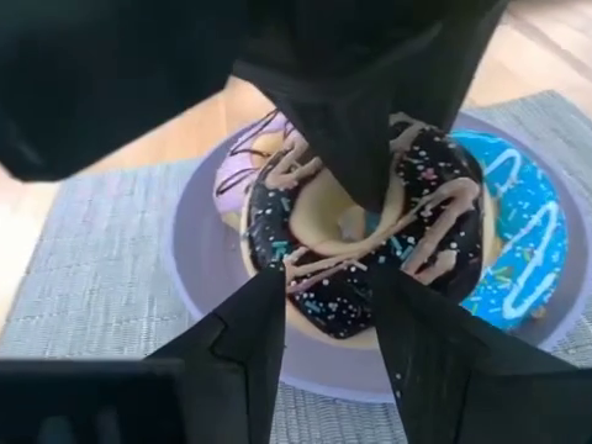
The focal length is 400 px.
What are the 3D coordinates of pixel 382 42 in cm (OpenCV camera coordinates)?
(1.6, -3.3, 7.3)

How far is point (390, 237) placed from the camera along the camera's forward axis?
120 millimetres

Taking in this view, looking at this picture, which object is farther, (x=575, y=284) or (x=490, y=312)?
(x=575, y=284)

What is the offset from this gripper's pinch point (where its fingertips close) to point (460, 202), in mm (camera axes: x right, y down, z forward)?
(38, -24, 8)

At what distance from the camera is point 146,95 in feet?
0.153

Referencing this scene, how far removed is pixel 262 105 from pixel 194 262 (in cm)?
17.3

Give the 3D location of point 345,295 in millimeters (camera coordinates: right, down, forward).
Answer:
(15, 22, 117)

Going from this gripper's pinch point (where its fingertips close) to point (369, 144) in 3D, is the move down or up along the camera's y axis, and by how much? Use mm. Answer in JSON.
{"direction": "up", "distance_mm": 40}

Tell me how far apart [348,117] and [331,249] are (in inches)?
1.72

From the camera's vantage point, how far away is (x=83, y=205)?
10.23 inches

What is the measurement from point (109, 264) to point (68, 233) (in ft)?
0.146

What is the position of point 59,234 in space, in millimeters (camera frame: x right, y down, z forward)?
(-145, 8, 242)

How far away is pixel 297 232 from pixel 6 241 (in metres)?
0.212

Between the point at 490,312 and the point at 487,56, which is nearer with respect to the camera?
the point at 490,312

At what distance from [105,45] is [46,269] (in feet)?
0.728

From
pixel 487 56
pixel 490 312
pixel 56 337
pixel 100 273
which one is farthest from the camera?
pixel 487 56

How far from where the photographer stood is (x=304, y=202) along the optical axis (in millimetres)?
137

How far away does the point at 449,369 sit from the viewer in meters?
0.064

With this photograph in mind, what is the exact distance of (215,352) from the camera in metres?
0.061

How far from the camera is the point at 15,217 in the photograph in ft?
0.850

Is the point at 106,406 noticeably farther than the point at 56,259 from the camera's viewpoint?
No

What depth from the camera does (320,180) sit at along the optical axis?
0.140m

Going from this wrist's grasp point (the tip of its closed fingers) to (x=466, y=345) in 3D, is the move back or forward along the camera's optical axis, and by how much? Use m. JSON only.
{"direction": "back", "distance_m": 0.046}

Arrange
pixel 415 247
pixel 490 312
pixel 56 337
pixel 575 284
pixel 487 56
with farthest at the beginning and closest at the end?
pixel 487 56, pixel 56 337, pixel 575 284, pixel 490 312, pixel 415 247

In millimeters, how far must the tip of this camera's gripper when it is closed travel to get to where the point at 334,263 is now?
13

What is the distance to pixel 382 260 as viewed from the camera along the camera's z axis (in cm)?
11.8

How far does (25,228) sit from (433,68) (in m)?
0.254
